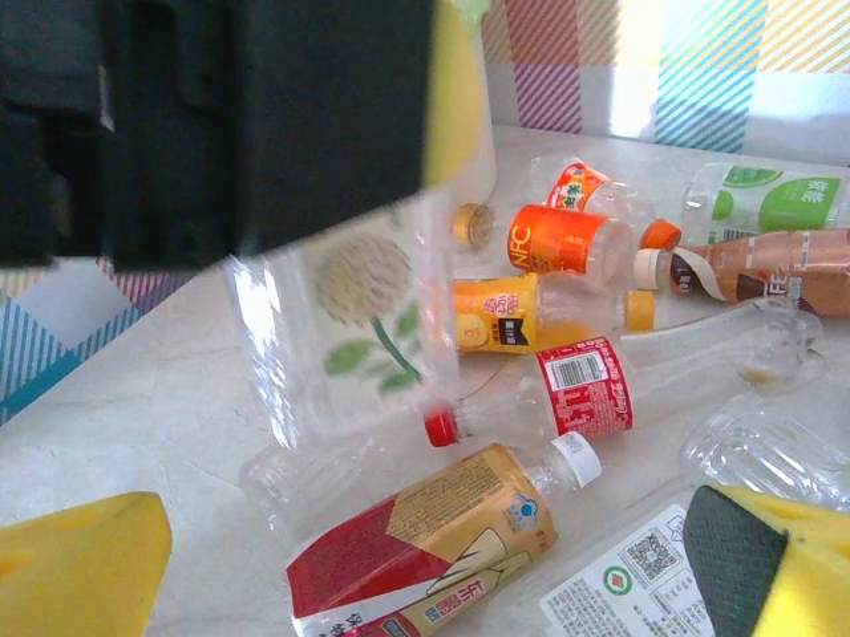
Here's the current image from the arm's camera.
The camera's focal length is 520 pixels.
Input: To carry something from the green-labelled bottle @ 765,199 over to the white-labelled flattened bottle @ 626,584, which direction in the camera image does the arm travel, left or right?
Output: left
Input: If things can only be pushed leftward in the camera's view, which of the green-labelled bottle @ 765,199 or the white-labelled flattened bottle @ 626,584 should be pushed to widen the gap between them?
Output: the white-labelled flattened bottle
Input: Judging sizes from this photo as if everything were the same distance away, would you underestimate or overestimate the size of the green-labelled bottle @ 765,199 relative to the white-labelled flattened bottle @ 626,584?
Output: underestimate
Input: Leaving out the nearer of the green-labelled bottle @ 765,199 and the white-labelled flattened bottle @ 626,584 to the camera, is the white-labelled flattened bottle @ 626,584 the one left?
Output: no
